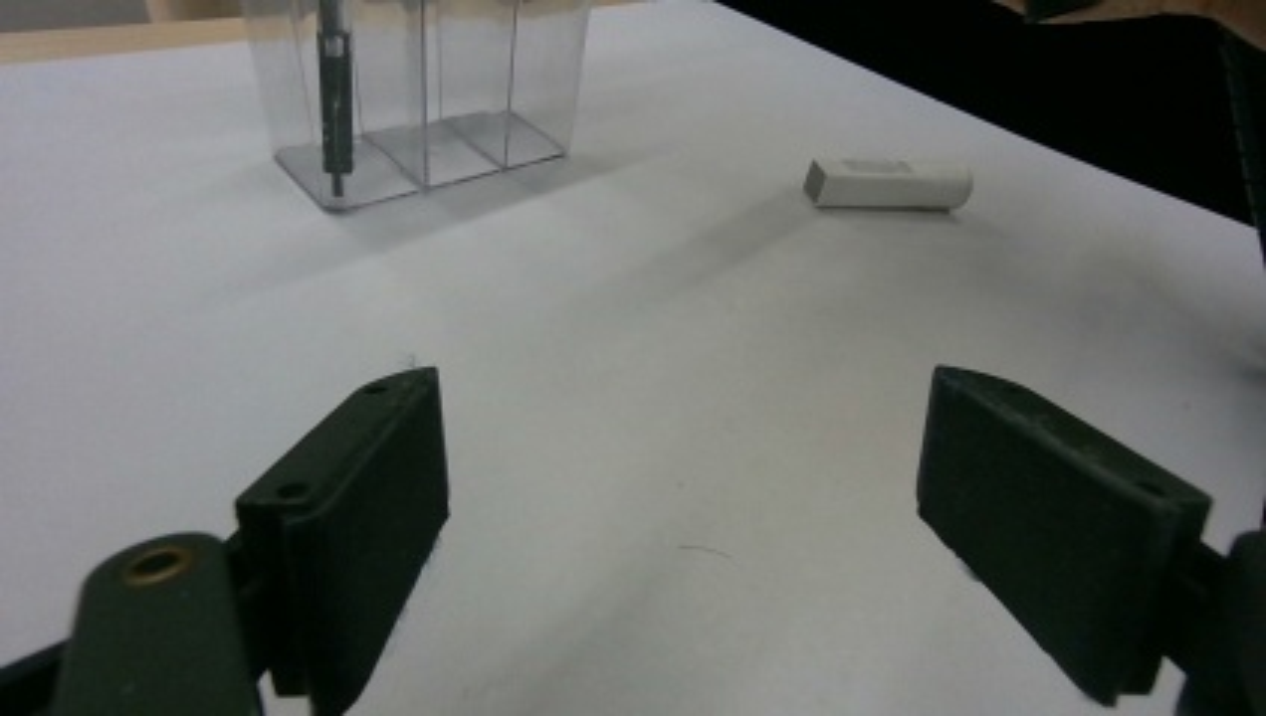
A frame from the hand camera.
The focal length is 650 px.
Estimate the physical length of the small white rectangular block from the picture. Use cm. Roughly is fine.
9 centimeters
